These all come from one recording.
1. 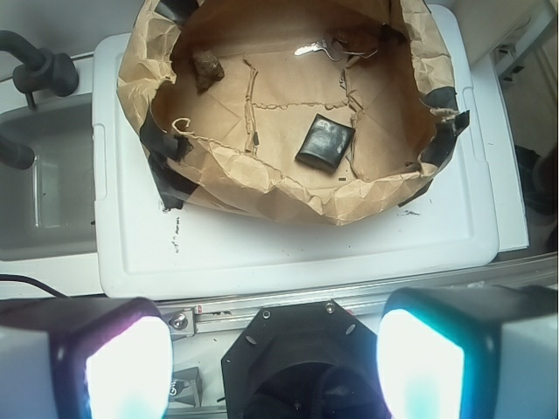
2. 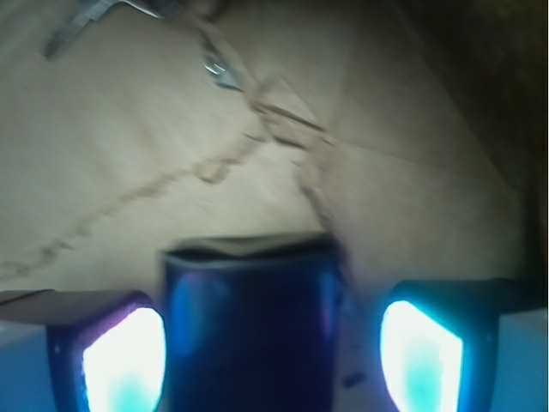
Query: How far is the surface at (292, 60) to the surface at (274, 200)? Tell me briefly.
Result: roughly 0.042 m
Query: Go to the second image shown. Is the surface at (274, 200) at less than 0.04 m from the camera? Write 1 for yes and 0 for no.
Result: 0
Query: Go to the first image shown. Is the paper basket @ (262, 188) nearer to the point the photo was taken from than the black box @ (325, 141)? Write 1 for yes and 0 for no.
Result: 1
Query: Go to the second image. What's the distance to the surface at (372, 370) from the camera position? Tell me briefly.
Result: About 0.080 m from the camera.
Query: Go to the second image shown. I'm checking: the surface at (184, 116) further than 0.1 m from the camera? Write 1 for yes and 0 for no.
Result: 0
